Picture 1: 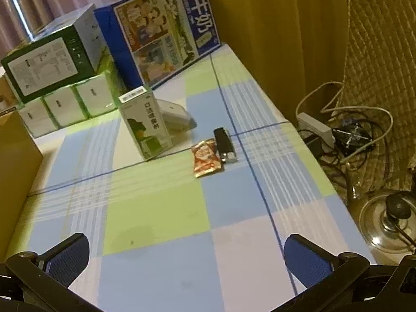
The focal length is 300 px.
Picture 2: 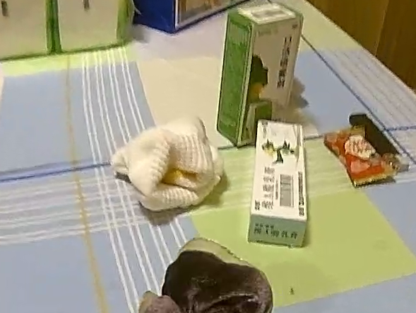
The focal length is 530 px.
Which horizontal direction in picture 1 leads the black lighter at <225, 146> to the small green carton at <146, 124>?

Left

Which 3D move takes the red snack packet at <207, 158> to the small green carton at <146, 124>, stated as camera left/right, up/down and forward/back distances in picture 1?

9.4 cm left, 5.4 cm up, 1.6 cm forward

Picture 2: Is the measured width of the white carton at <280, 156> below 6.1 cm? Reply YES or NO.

YES

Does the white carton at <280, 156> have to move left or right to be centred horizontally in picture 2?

Left

